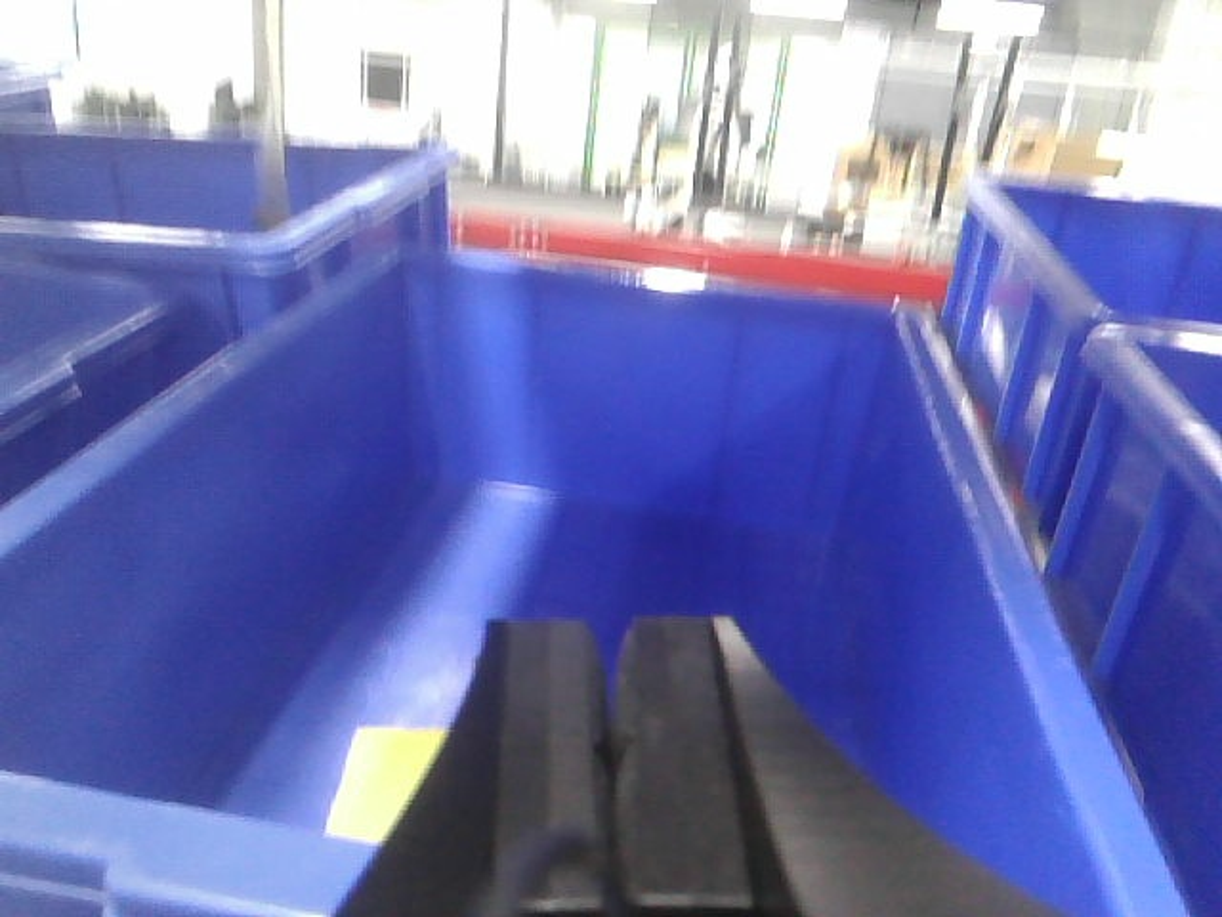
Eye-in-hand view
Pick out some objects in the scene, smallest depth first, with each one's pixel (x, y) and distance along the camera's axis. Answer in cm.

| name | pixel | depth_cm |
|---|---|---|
| yellow block | [384, 768] | 37.2 |
| blue plastic bin | [79, 352] | 46.3 |
| blue plastic bin | [1135, 566] | 50.4 |
| blue plastic bin | [312, 537] | 53.1 |
| blue plastic bin | [1039, 268] | 73.7 |
| blue plastic bin | [178, 216] | 89.6 |

